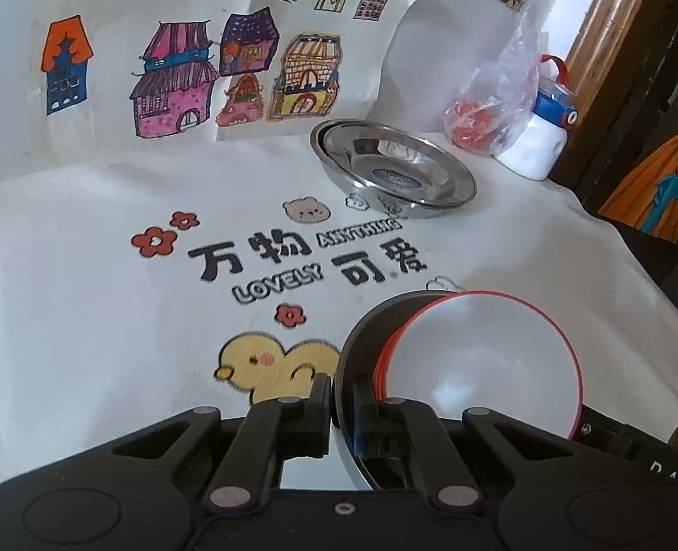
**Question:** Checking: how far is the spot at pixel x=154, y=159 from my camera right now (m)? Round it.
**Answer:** Looking through the camera, the spot at pixel x=154, y=159 is about 0.30 m away.

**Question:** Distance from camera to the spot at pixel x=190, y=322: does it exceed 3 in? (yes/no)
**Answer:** Yes

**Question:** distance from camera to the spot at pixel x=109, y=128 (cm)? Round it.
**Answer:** In camera coordinates, the spot at pixel x=109, y=128 has a depth of 28 cm.

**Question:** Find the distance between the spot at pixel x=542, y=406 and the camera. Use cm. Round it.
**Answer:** The spot at pixel x=542, y=406 has a depth from the camera of 15 cm.

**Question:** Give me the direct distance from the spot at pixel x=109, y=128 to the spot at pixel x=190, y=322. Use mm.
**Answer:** A string stretched from the spot at pixel x=109, y=128 to the spot at pixel x=190, y=322 would measure 204 mm.

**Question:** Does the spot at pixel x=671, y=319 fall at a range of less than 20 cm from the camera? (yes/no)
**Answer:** No

